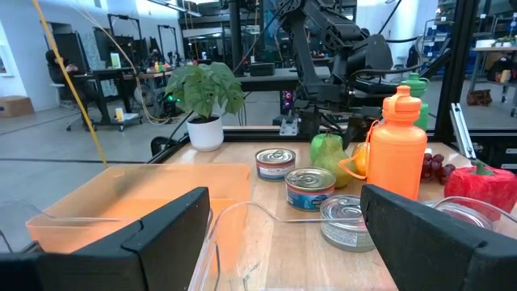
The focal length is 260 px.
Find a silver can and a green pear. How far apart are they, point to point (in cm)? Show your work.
Silver can: at (345, 234), depth ≈ 32.8 cm
Green pear: at (331, 154), depth ≈ 47.2 cm
Offset across the image ≈ 9.9 cm
Depth offset = 47.2 - 32.8 = 14.4 cm
Straight-line distance = √(offset across the image² + depth offset²) = √(9.9² + 14.4²) = 17.5 cm
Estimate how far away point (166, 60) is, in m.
5.01
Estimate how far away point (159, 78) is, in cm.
476.7
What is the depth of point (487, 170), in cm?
36.8
